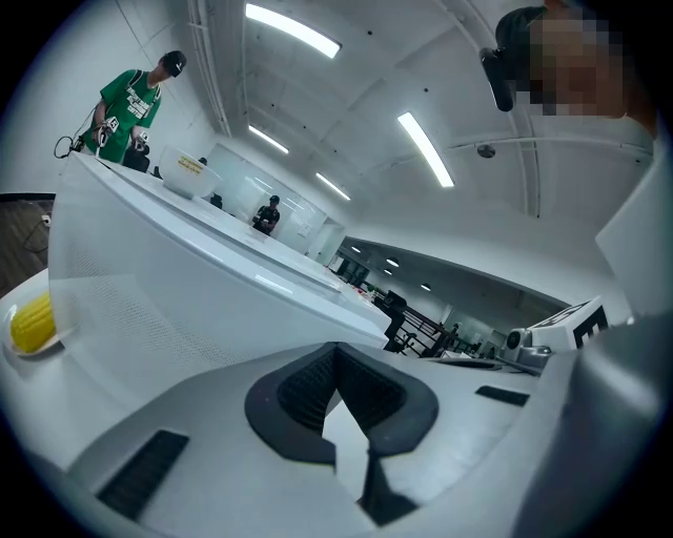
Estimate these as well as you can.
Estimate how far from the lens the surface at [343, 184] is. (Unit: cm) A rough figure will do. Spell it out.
five hundred eleven centimetres
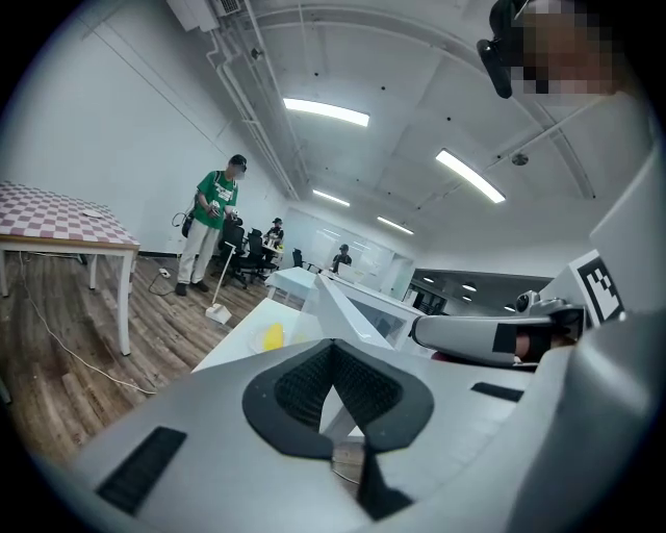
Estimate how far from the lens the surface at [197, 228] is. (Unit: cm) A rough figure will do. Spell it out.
one hundred fifty-three centimetres
